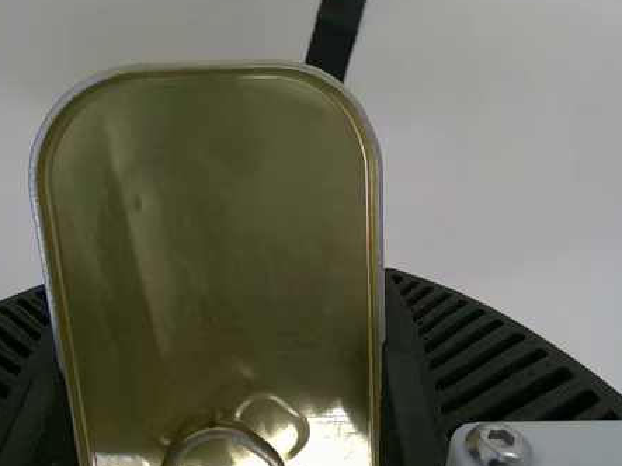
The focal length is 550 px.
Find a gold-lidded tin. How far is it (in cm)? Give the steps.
Pixel: (207, 194)
Endpoints: (55, 328), (381, 322)
Span in the image = sqrt((381 - 55)^2 + (328 - 322)^2) = 326 px
True span: about 5.3 cm
Distance = focal length * true span / span in the image = 550 * 5.3 / 326 = 8.9 cm
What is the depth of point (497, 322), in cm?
9.4
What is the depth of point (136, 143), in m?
0.085
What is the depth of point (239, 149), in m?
0.087
